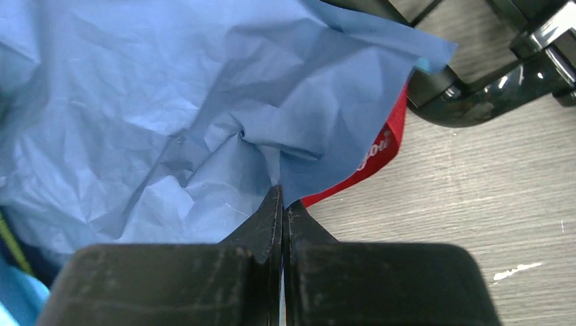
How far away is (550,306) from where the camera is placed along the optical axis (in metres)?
0.180

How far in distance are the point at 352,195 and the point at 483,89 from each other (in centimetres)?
9.0

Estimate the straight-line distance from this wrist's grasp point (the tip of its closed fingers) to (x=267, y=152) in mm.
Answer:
29

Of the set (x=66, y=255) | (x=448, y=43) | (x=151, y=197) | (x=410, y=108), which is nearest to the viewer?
(x=448, y=43)

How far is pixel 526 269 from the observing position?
0.582 feet

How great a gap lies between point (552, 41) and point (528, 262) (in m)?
0.134

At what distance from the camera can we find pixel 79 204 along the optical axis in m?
0.211

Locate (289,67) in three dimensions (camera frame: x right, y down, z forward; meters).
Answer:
(0.000, -0.053, 0.162)

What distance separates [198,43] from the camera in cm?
17.6

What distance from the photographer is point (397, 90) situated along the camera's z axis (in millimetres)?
131

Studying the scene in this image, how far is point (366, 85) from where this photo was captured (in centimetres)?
13.7

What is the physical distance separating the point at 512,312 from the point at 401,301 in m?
0.218

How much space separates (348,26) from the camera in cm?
14.7

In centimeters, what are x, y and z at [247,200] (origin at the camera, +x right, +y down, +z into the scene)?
(-2.4, 2.1, 16.7)

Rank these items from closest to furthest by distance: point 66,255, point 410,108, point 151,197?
point 410,108 < point 151,197 < point 66,255

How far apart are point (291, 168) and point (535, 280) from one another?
0.548 feet

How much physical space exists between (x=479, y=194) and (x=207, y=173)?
16.1 cm

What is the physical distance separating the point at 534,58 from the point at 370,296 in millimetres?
132

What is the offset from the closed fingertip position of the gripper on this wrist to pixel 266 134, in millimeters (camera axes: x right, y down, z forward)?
(-9, -33, 10)

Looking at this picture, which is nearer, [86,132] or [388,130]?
[388,130]

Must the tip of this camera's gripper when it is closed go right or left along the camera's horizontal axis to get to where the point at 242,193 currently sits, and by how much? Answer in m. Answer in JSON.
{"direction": "left", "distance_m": 0.024}

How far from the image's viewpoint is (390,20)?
13.6cm

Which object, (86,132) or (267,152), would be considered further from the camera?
(86,132)

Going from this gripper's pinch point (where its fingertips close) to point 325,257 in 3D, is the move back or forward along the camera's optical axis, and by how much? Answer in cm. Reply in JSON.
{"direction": "back", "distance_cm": 11.6}

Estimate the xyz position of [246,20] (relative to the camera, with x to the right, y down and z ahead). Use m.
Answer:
(-0.024, -0.081, 0.165)

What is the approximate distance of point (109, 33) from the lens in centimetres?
18.3

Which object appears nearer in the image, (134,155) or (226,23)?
(226,23)
